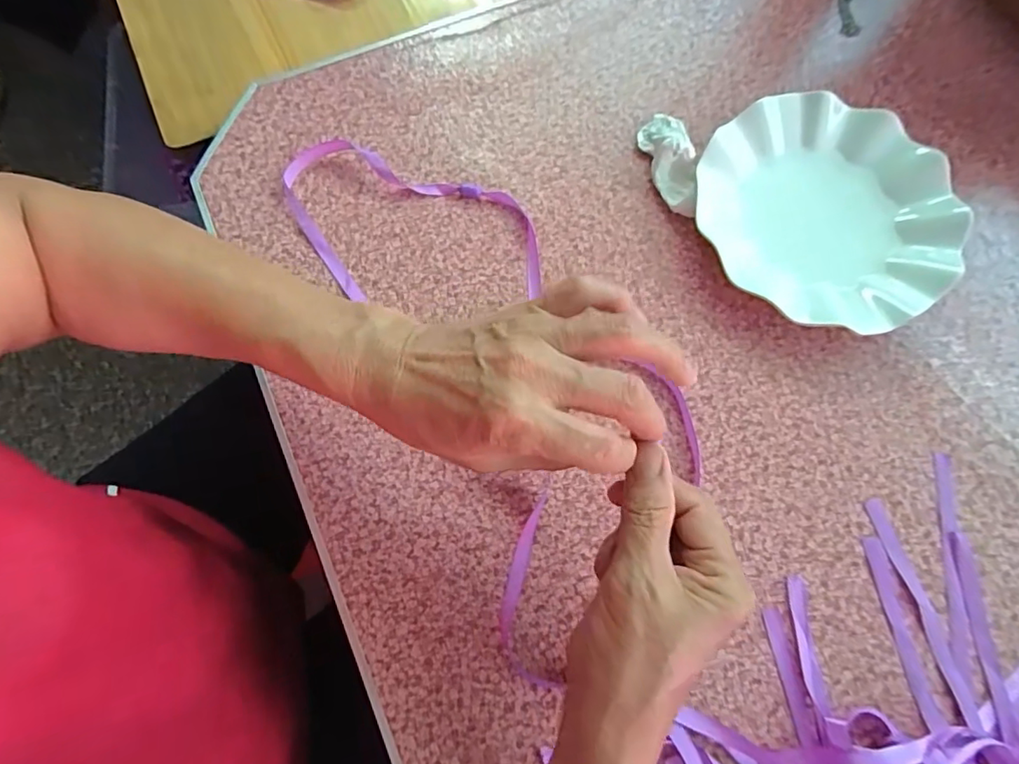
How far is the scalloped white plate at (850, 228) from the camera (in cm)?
38.9
